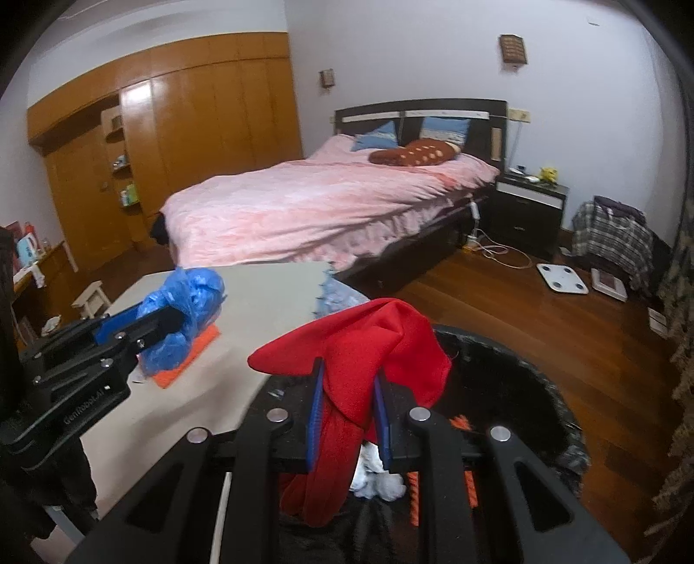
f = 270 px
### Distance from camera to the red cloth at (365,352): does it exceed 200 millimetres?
No.

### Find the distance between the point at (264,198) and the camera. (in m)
0.984 metres.

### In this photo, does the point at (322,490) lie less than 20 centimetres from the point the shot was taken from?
Yes.

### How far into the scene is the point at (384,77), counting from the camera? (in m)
1.941 metres.

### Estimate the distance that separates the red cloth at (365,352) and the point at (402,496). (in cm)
31.5 centimetres.

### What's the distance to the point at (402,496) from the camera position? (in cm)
28.5 centimetres.

